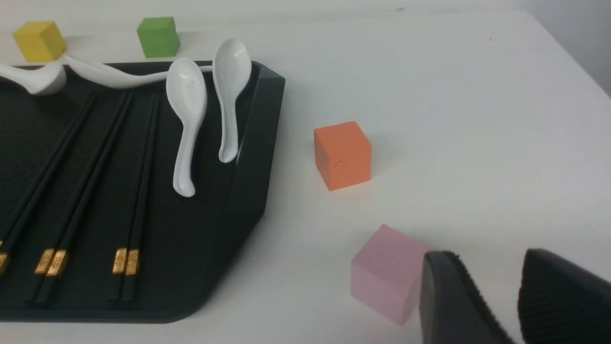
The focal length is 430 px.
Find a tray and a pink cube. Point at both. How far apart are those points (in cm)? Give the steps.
Tray: pixel (258, 124), depth ≈ 35.1 cm
Pink cube: pixel (386, 272), depth ≈ 24.0 cm
Difference across the image ≈ 12.9 cm
Depth difference = 35.1 - 24.0 = 11.1 cm
Total distance = √(difference across the image² + depth difference²) = √(12.9² + 11.1²) = 17.0 cm
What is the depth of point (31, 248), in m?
0.300
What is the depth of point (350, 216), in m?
0.318
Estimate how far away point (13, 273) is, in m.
0.285
